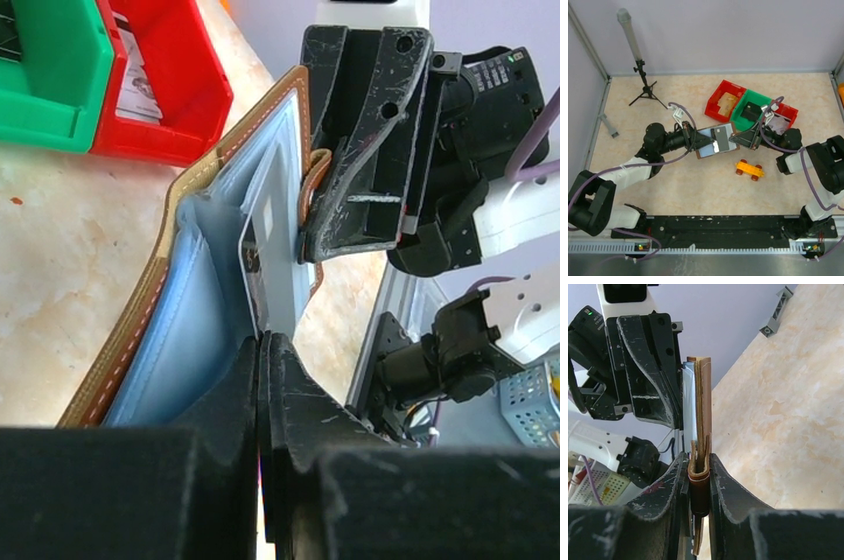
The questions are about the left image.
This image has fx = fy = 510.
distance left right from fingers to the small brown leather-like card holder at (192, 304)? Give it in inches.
0.6 in left.
